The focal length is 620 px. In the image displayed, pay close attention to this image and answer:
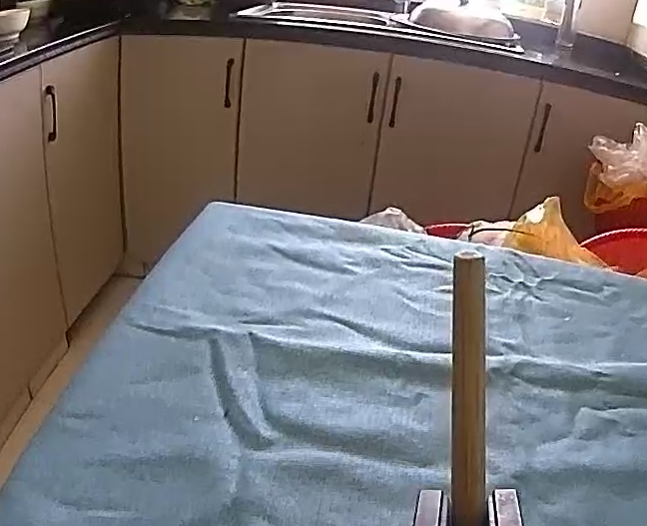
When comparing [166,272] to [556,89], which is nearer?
[166,272]

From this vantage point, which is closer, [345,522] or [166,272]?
[345,522]

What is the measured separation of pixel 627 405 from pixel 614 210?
37.98 inches

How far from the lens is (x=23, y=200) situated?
1237mm

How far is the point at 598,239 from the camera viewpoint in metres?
0.99

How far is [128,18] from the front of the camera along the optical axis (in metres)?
1.50

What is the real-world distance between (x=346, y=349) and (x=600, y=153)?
3.445 feet

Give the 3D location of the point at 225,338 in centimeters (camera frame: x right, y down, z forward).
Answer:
(-7.4, 5.4, 44.9)

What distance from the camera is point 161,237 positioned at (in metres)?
1.78

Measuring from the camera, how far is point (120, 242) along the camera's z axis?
178.1 centimetres

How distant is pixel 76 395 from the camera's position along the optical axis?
385 millimetres

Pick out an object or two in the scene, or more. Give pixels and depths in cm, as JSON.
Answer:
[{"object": "chopstick", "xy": [469, 404], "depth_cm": 10.3}]

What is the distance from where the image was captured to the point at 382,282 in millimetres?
539

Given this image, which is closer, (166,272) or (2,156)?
(166,272)

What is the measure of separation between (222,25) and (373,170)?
21.59 inches

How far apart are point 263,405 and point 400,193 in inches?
48.78

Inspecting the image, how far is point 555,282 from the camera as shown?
56.8cm

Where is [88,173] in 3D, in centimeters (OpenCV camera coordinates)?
(-62.2, -24.5, 151.8)
